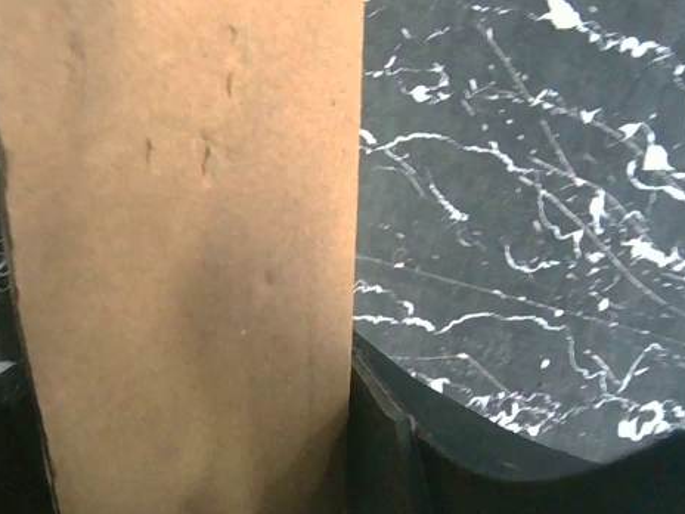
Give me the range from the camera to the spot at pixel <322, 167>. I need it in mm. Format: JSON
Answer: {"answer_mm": 82}
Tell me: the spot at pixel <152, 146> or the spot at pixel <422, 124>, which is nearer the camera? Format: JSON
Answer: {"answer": "spot at pixel <152, 146>"}
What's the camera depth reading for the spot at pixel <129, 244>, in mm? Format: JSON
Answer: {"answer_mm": 72}
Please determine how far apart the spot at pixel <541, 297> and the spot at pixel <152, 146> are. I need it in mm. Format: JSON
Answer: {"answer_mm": 288}
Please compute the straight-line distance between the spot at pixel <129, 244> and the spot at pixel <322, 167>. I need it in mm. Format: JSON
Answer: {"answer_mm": 26}
